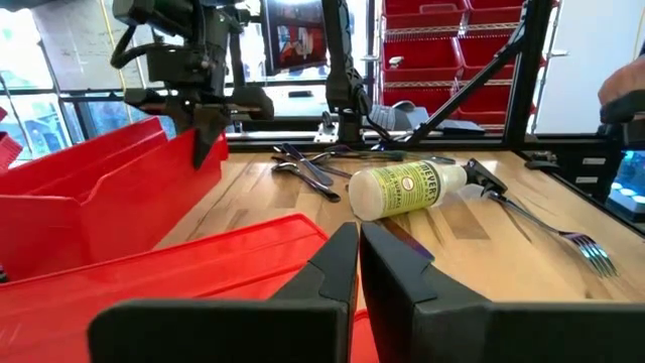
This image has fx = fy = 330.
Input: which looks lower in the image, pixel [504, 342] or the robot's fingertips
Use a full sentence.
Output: In the image, pixel [504, 342] appears lower than the robot's fingertips.
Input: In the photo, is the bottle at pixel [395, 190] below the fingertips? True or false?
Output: False.
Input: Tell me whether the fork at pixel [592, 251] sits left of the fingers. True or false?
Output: false
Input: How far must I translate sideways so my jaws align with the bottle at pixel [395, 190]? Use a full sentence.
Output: The left/right gap between the gripper fingers and the bottle at pixel [395, 190] measures 8.3cm to the right.
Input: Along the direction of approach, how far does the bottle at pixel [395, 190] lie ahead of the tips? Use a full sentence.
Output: Looking down the gripper's axis, the fingertips are behind the bottle at pixel [395, 190] by 31.5cm.
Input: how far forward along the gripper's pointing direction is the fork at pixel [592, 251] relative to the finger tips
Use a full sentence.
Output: For the fingertips to be even with the fork at pixel [592, 251], the arm must advance 22.3cm.
